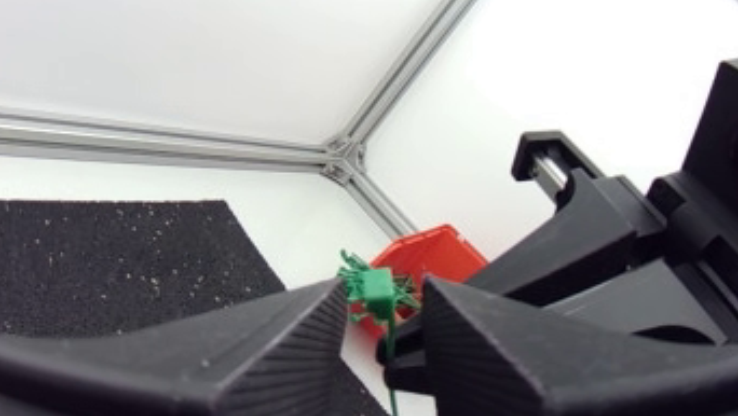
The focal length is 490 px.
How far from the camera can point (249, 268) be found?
56.7 cm

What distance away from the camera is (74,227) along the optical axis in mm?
426

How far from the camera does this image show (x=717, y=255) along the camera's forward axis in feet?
0.38

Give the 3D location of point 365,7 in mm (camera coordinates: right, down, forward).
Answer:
(-6, -319, 735)

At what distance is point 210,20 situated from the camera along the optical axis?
564mm

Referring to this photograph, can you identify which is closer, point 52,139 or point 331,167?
point 52,139

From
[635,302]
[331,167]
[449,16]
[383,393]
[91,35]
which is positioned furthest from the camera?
[331,167]

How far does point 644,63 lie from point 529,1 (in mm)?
236

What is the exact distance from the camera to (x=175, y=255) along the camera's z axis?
503 millimetres

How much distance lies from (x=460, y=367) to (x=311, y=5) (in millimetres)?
665

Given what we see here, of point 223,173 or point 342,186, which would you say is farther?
point 342,186

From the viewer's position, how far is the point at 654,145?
69.3 cm

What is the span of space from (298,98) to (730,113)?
2.418ft

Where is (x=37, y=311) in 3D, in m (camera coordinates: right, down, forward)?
(-0.273, 0.093, 0.332)

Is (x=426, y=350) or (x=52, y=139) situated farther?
(x=52, y=139)

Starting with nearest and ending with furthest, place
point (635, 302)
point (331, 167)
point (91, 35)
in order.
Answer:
point (635, 302), point (91, 35), point (331, 167)

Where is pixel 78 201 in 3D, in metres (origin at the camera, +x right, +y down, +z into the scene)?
(-0.307, 0.000, 0.454)

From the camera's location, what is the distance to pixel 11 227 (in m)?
0.37

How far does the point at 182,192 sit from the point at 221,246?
0.10 m

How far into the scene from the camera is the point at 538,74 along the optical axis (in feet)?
2.59

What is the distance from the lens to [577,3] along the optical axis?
744 millimetres

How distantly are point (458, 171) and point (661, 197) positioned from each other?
0.74 metres

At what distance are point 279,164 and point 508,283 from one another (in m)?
0.74
